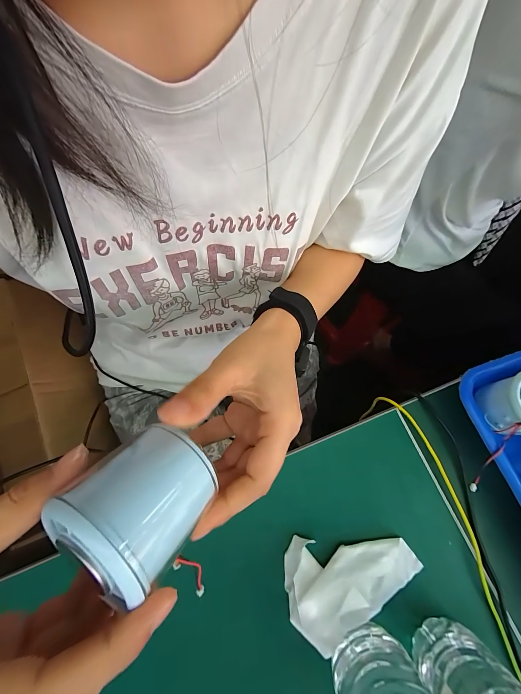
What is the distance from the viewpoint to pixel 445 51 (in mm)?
168

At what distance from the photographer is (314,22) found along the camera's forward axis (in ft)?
0.461

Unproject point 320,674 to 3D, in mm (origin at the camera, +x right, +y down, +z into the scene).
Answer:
(49, 269, 225)

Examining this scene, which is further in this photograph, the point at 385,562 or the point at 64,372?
the point at 64,372

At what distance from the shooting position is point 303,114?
0.562 feet

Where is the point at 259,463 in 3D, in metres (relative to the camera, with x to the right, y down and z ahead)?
(-0.001, 0.067, 0.157)

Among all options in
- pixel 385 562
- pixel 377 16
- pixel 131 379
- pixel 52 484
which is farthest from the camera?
pixel 131 379

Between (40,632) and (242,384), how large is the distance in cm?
14.6

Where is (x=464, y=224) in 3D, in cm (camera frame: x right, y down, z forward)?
(31.3, -18.8, 41.9)

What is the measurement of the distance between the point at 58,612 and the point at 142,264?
21.7 cm

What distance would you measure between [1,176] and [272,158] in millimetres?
155

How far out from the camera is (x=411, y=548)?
0.249 meters

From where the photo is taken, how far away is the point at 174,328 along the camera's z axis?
33.4 centimetres

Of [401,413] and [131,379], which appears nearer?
[401,413]

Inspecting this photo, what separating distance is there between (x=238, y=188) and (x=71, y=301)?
168mm

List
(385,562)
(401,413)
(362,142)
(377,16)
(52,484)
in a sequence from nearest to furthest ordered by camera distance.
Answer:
(52,484), (377,16), (362,142), (385,562), (401,413)

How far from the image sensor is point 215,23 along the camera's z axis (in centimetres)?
12.8

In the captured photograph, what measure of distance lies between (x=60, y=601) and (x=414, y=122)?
0.360 meters

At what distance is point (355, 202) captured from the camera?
242 mm

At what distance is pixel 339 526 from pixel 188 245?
0.935ft

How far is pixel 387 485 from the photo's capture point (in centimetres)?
26.2

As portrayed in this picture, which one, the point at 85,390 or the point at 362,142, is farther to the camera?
the point at 85,390

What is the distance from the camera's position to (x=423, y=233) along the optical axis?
448mm
